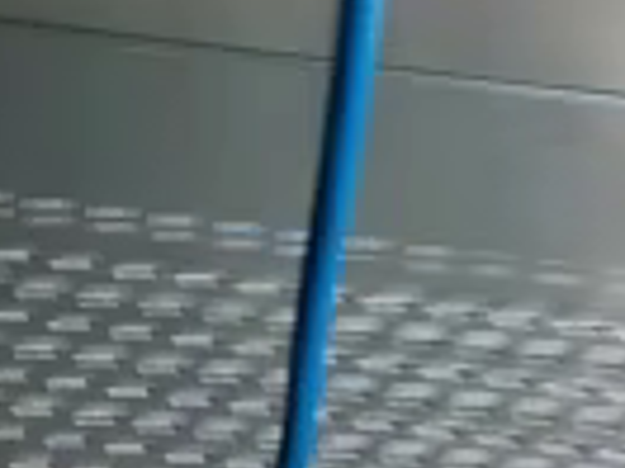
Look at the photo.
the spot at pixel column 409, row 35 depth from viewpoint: 432 mm.
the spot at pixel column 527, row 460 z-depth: 458 mm.
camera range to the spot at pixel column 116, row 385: 457 mm.
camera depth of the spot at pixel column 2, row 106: 440 mm.
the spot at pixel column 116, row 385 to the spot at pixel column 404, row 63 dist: 137 mm.
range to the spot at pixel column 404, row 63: 434 mm.
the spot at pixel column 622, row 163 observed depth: 438 mm.
